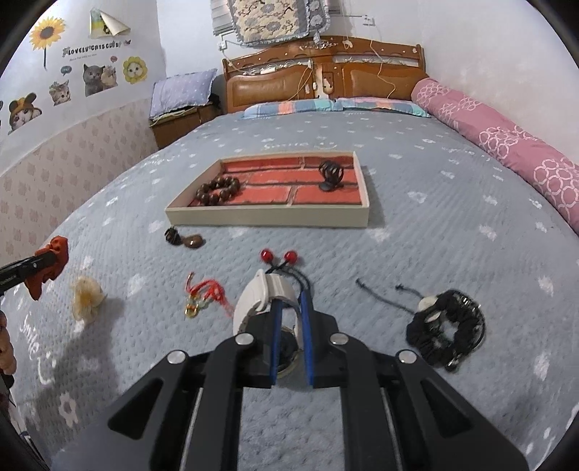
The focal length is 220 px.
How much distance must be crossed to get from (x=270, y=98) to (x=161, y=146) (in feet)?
3.727

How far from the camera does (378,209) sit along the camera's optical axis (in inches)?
12.98

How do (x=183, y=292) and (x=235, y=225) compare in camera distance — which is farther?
(x=235, y=225)

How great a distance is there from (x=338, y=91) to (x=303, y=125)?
936 millimetres

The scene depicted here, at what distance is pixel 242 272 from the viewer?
258 mm

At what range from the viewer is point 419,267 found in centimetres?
22.7

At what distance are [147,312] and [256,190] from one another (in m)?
0.293

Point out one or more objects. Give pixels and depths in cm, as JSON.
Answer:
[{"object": "red charm", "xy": [205, 295], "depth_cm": 23.5}, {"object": "white watch", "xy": [261, 300], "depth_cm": 11.5}, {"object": "tray", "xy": [267, 219], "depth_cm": 31.6}]

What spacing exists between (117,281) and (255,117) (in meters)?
1.367

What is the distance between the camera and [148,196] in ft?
1.623

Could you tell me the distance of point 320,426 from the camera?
11.9cm

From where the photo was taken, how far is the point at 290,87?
4.986 feet

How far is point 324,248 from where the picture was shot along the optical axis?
0.277 metres

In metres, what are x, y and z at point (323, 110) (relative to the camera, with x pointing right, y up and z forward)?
(0.212, 0.817, 1.257)

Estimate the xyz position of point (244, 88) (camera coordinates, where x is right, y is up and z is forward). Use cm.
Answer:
(-40.1, 129.3, 160.0)

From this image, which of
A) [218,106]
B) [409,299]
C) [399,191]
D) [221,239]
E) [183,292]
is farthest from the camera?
[218,106]

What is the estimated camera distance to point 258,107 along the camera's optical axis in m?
1.357

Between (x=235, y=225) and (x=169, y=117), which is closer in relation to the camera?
(x=235, y=225)
